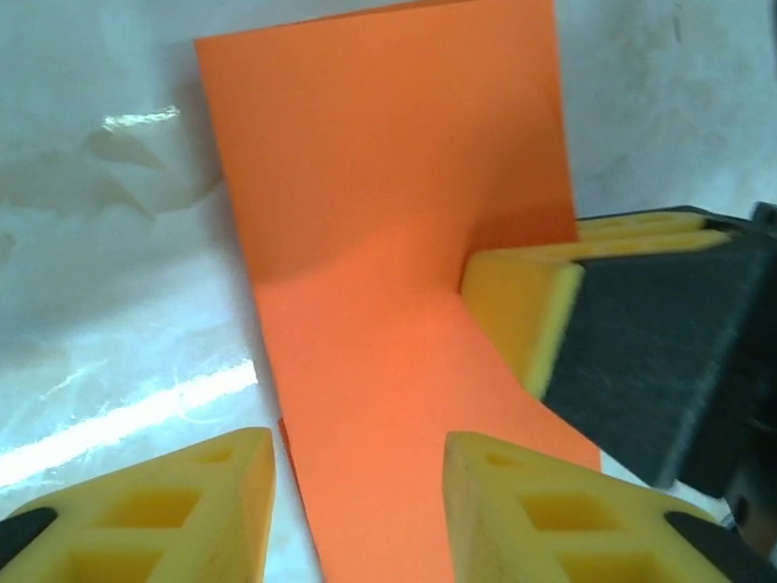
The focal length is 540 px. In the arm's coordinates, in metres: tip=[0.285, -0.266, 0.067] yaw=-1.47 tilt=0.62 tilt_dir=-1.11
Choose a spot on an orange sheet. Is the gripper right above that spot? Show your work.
Orange sheet: pixel (390, 141)
Spot straight below the gripper: (245, 352)
Gap right in the picture ≈ 0.030 m
Gap up in the picture ≈ 0.052 m
Picture right, in the arm's axes = (cos(yaw), sin(yaw)) = (cos(-1.47), sin(-1.47)) = (0.101, -0.995)
Picture up, in the arm's axes = (-sin(yaw), cos(yaw)) = (0.995, 0.101)
Move = gap right * picture right + gap up * picture up = 0.030 * (0.101, -0.995) + 0.052 * (0.995, 0.101) = (0.055, -0.025) m
New position = tip + move = (0.285, -0.266) + (0.055, -0.025) = (0.340, -0.291) m
Distance to move = sqrt(0.055^2 + (-0.025)^2) = 0.060 m
Lined up (within 0.02 m)? 0.060 >= 0.02, so no
